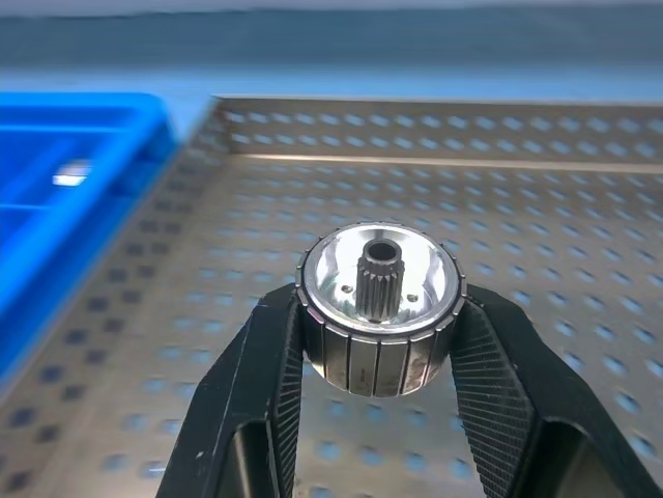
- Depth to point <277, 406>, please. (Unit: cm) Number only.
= 6
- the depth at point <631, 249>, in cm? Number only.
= 21
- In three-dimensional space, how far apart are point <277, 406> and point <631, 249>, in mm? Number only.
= 220
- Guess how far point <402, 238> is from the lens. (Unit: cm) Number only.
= 9
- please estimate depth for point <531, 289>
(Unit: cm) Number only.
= 20
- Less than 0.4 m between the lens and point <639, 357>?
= Yes
